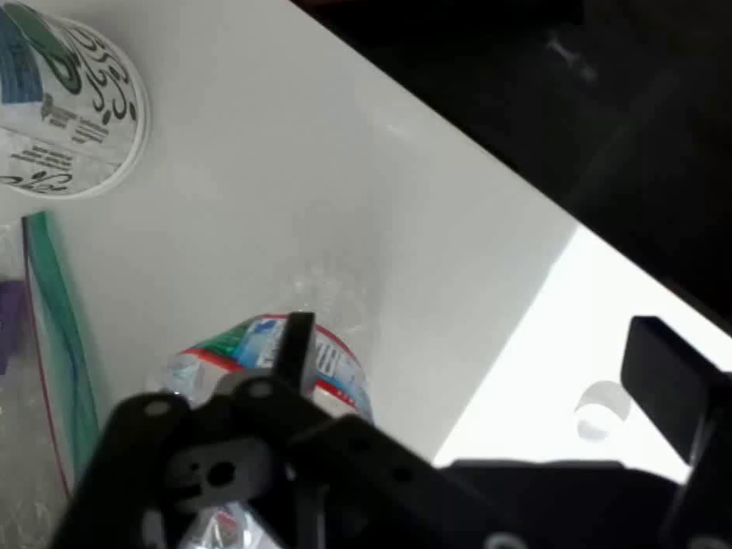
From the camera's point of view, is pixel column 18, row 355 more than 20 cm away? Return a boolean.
true

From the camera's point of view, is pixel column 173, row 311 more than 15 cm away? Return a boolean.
true

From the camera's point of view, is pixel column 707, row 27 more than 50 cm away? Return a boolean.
true

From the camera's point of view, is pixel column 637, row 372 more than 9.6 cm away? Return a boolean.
true

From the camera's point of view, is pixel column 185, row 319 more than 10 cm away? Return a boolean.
true

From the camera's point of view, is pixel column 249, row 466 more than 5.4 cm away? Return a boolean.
true

